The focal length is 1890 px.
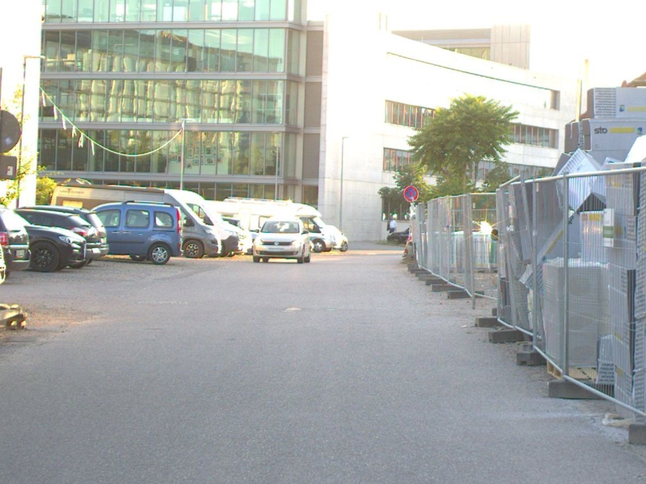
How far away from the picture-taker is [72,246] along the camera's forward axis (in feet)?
148

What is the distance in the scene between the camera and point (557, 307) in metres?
19.6

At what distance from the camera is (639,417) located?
47.9 ft

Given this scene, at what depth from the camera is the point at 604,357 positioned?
17.7 m

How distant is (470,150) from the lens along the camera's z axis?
70.4 meters

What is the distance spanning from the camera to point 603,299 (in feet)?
57.9

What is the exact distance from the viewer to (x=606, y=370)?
17.6m

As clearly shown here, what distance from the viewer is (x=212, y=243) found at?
2765 inches

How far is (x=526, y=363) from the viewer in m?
22.2
